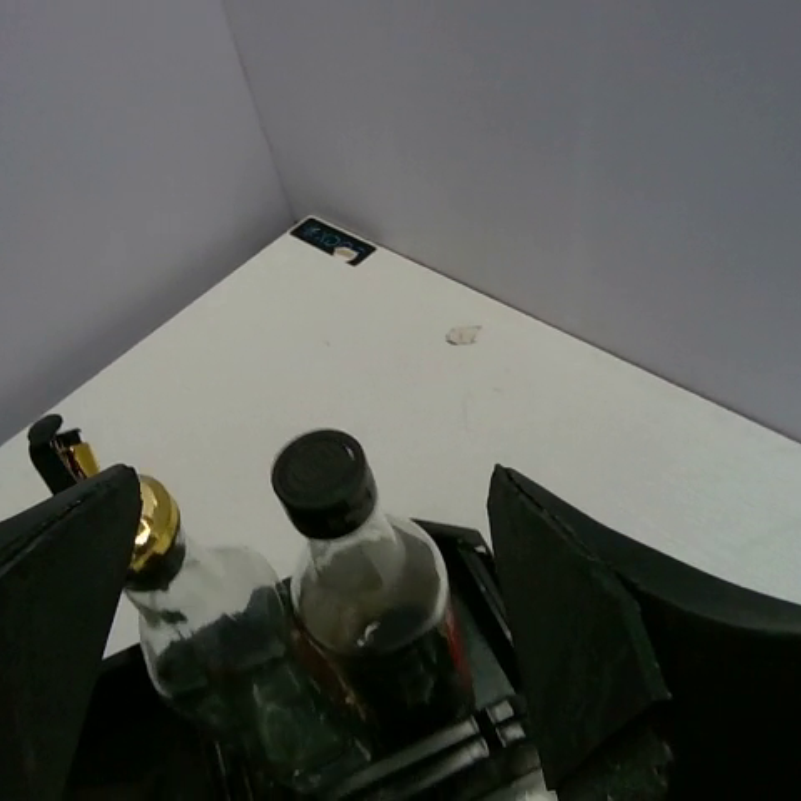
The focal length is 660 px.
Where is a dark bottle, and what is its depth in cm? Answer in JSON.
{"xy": [371, 601], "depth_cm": 25.2}
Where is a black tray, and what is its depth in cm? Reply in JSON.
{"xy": [137, 751], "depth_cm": 40.5}
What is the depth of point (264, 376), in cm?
59.8
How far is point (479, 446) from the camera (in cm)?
49.8
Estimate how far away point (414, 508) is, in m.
0.477
